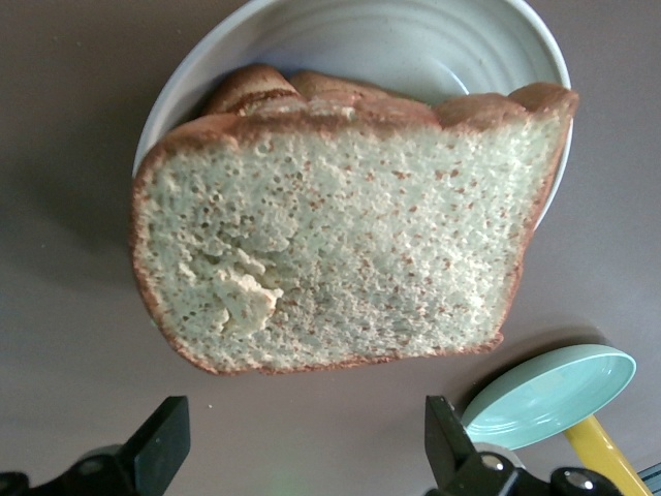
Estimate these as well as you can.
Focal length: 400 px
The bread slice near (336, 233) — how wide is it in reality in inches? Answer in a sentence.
I'd estimate 5.1 inches.
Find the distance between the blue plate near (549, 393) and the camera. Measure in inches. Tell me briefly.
Approximately 18.1 inches.
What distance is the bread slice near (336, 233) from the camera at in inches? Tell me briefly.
Maybe 4.9 inches.
